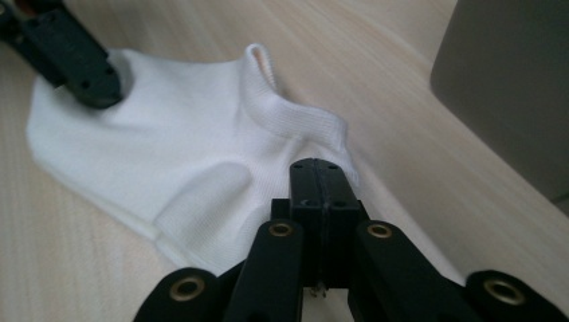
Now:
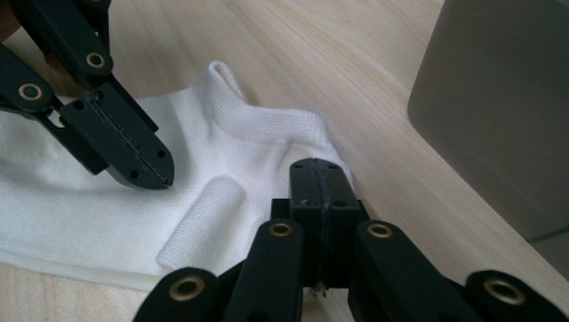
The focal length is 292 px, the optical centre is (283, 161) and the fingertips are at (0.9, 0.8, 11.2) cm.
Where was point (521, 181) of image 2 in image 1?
[547, 141]
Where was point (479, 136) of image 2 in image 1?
[503, 99]
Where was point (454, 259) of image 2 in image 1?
[478, 220]
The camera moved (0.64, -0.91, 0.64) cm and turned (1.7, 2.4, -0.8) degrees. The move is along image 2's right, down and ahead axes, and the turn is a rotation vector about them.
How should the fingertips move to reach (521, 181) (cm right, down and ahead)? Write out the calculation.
In image 1: (547, 141)
Lens distortion: small
With the camera's turn undone = (547, 141) rotated by (-1.7, -2.4, 0.8) degrees = (525, 154)
Parallax in y = 154 - 181 = -27 px
Pixels from centre = 154 - 161 = -7 px
Depth = (focal length * move down - pixels from centre * move ahead) / parallax = (292 * (-0.91) - (-7) * 0.64) / (-27) = (-265.72 - (-4.48)) / (-27) = -261.24 / (-27) = 9.7 cm
Right of the camera = (x - centre x) * depth / focal length = (521 - 283) * 9.7 / 292 = 7.9 cm
Down from the camera = (y - centre y) * depth / focal length = (181 - 161) * 9.7 / 292 = 0.7 cm
Offset = (right, down, depth) - fingertips = (7.9, 0.7, 9.7) - (0.9, 0.8, 11.2) = (7.0, -0.1, -1.5) cm
Would closing now pinch that exact spot? no
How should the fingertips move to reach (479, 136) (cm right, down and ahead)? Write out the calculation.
In image 1: (503, 99)
Lens distortion: small
With the camera's turn undone = (503, 99) rotated by (-1.7, -2.4, 0.8) degrees = (484, 113)
Parallax in y = 113 - 136 = -23 px
Pixels from centre = 113 - 161 = -48 px
Depth = (focal length * move down - pixels from centre * move ahead) / parallax = (292 * (-0.91) - (-48) * 0.64) / (-23) = (-265.72 - (-30.72)) / (-23) = -235 / (-23) = 10.2 cm
Right of the camera = (x - centre x) * depth / focal length = (479 - 283) * 10.2 / 292 = 6.8 cm
Down from the camera = (y - centre y) * depth / focal length = (136 - 161) * 10.2 / 292 = -0.9 cm
Offset = (right, down, depth) - fingertips = (6.8, -0.9, 10.2) - (0.9, 0.8, 11.2) = (5.9, -1.7, -1.0) cm
Would closing now pinch that exact spot? no
